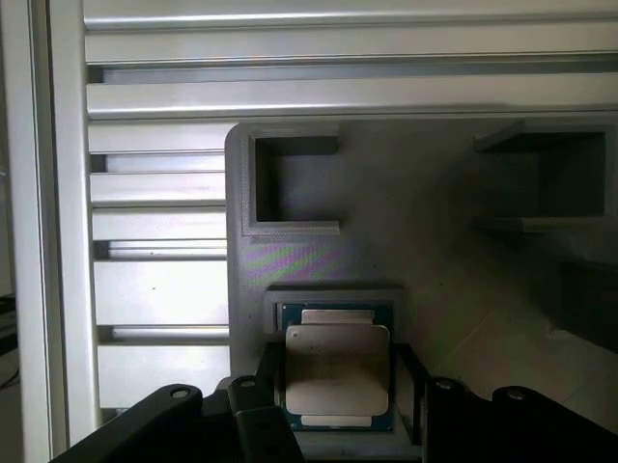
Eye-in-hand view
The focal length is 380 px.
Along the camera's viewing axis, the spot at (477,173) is 16.0 cm out.
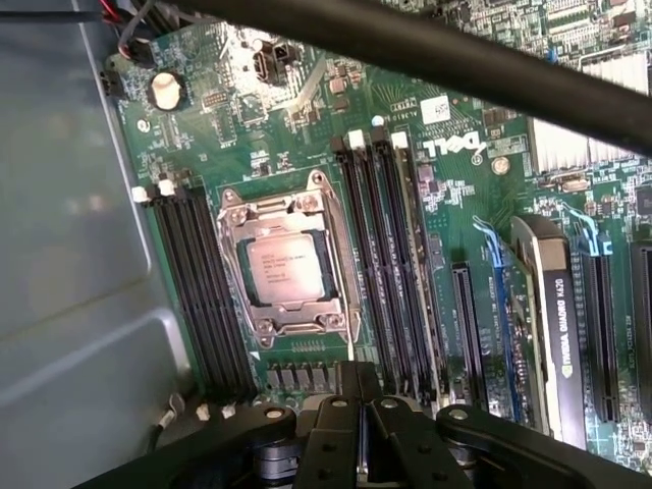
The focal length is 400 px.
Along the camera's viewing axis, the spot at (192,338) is 26.9 cm out.
